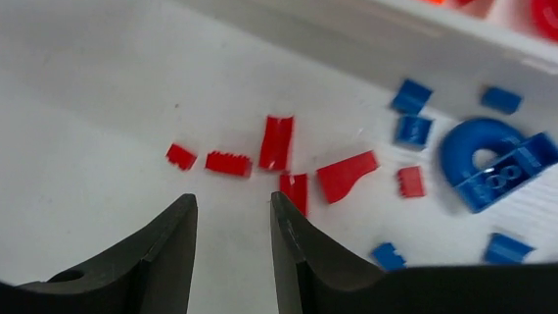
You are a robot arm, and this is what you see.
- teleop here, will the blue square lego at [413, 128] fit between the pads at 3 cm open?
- yes
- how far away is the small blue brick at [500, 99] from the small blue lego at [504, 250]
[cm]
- 7.6 cm
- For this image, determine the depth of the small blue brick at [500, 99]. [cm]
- 19.6 cm
